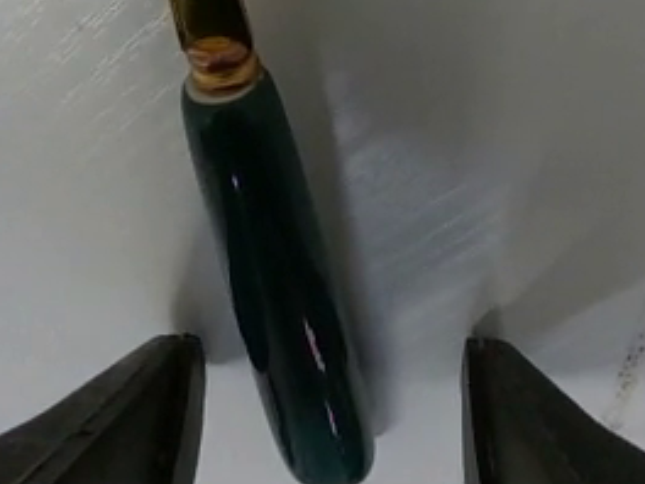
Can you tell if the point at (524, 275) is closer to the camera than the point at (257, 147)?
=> no
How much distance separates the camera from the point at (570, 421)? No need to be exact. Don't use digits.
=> eleven centimetres
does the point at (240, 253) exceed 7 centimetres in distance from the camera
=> yes
